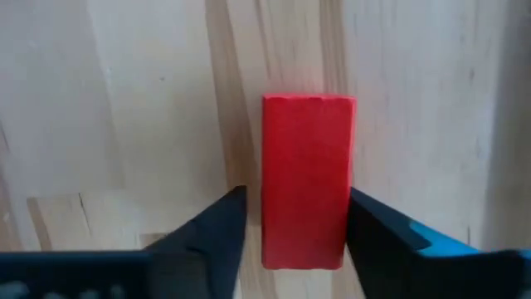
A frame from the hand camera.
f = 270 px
What's the red block located at x=307, y=183's width (cm)? -> 3.0
how far away is the red block located at x=307, y=183 from the camera in this shot
(in cm) -> 8.8
What is the real-world size of the red block located at x=307, y=183 at its longest (cm)? -> 6.0
